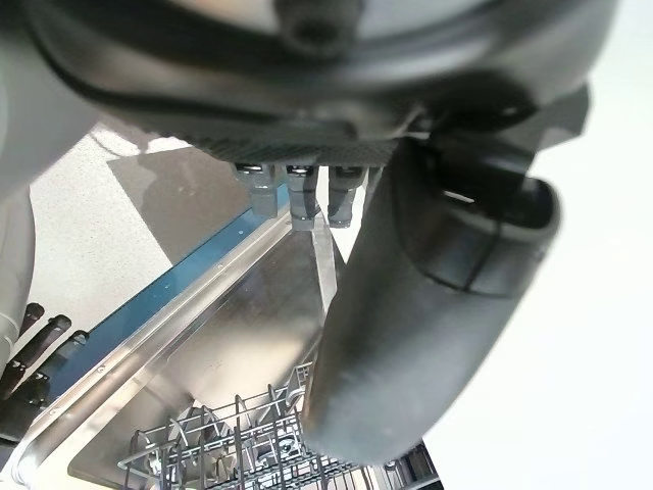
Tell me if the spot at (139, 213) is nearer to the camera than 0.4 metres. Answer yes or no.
no
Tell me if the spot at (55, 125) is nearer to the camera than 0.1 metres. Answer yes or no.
no
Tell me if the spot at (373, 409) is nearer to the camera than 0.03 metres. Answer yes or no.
no
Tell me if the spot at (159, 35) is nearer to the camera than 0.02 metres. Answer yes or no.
no
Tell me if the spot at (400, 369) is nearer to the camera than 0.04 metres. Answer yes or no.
no
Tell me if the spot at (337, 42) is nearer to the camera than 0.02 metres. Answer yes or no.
no
